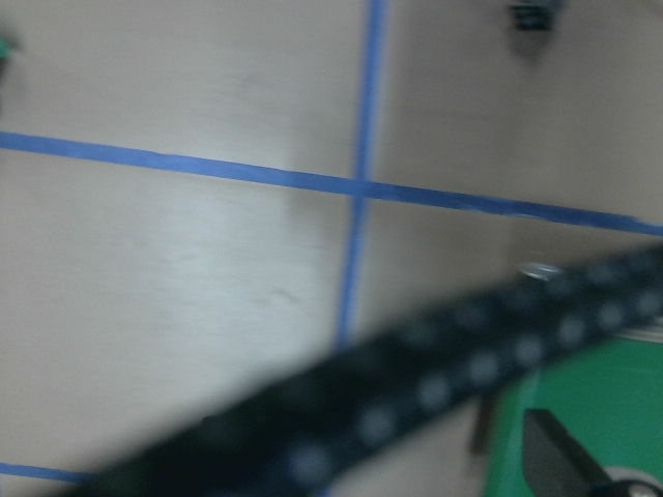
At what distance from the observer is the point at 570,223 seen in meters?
0.293

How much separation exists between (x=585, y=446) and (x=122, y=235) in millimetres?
321

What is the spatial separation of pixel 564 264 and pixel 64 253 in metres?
0.309

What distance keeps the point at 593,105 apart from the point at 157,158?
25.3 cm

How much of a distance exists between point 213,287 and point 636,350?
0.868ft

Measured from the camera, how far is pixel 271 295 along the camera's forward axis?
303 millimetres

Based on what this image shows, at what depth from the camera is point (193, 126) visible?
276 mm

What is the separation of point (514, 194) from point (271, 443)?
20.3cm

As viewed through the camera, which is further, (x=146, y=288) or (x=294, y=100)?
(x=146, y=288)

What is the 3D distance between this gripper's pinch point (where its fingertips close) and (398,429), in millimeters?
42

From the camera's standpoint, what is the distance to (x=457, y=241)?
295mm

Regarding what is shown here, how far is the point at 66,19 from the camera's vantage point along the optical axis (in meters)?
0.260

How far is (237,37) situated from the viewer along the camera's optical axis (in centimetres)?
26.4

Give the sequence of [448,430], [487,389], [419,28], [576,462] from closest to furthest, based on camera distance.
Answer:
[576,462] → [487,389] → [419,28] → [448,430]

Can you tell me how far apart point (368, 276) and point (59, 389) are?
217 mm

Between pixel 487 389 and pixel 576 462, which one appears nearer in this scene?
pixel 576 462

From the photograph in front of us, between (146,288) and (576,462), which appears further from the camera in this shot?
(146,288)

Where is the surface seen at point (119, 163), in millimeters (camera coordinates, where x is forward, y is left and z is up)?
(280, 125, 51)

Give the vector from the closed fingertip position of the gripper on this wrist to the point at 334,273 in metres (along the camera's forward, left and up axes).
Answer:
(0.139, 0.013, 0.043)

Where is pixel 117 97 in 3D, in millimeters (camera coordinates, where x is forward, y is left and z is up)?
(271, 122, 86)

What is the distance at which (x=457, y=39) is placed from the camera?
10.46 inches

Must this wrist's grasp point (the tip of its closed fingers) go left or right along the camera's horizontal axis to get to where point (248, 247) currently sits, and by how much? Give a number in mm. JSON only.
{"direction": "left", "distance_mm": 65}

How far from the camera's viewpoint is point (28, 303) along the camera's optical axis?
0.302 metres

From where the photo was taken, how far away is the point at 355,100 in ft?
0.897

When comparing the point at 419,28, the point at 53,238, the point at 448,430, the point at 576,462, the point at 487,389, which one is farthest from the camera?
the point at 448,430

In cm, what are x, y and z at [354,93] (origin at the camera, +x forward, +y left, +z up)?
(27.2, -1.2, 8.9)

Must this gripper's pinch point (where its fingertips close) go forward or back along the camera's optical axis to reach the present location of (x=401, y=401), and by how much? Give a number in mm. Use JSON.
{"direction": "forward", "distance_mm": 39}
